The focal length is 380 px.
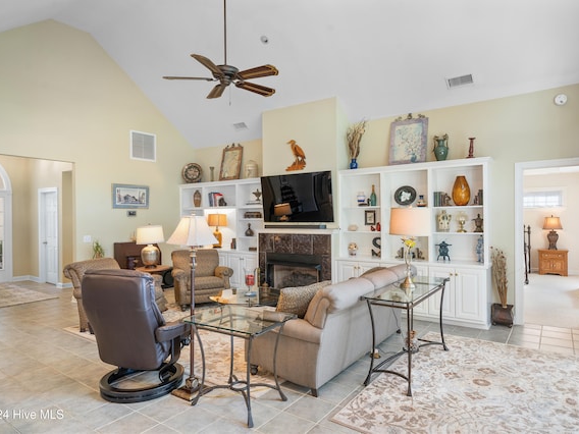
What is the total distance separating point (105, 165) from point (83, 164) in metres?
0.41

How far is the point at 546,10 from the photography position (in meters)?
4.15

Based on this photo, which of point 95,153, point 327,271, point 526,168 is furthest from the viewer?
point 95,153

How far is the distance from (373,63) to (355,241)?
289 centimetres

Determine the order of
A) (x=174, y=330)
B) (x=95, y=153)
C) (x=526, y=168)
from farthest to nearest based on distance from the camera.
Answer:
(x=95, y=153), (x=526, y=168), (x=174, y=330)

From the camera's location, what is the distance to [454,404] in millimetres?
3001

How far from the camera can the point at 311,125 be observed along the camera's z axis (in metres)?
6.52

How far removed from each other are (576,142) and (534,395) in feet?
11.3

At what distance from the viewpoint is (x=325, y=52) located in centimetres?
555

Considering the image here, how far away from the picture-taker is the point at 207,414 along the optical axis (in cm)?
294

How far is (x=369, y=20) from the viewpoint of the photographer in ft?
16.0

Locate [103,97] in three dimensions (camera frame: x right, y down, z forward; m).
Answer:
(-3.63, -2.34, 7.46)

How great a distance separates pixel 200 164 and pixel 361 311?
254 inches

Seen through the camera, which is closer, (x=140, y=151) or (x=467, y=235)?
(x=467, y=235)

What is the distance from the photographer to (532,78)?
496cm

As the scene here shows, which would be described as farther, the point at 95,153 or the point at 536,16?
the point at 95,153

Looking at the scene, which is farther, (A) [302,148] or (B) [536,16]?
(A) [302,148]

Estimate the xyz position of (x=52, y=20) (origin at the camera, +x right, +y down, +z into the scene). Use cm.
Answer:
(-413, -342, 669)

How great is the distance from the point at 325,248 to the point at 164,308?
8.99 feet

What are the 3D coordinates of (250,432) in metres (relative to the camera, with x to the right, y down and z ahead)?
(-0.28, 1.52, 2.68)

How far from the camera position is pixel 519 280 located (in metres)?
5.23

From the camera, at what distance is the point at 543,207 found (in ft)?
32.2

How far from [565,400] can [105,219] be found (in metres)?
7.58
